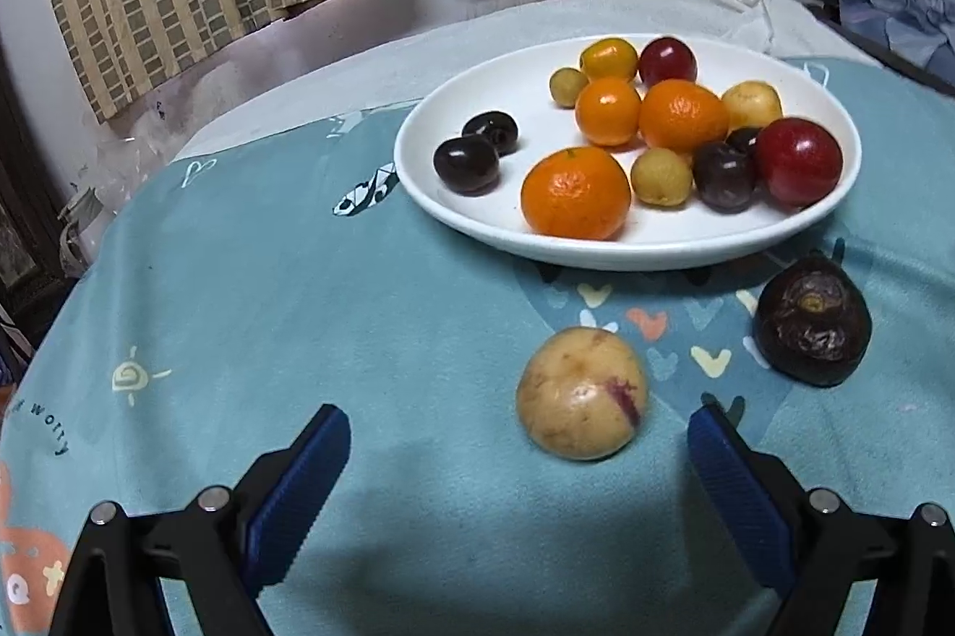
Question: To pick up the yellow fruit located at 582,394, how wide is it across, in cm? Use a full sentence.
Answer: The breadth of the yellow fruit located at 582,394 is about 4 centimetres.

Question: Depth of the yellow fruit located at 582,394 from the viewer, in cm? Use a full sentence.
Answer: In this image, the depth of the yellow fruit located at 582,394 is roughly 12 centimetres.

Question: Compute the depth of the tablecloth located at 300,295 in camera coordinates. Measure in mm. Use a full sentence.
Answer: Measured from the camera, the tablecloth located at 300,295 is 207 millimetres away.

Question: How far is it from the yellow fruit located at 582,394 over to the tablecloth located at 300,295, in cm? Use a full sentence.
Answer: The distance from the yellow fruit located at 582,394 to the tablecloth located at 300,295 is 16 centimetres.

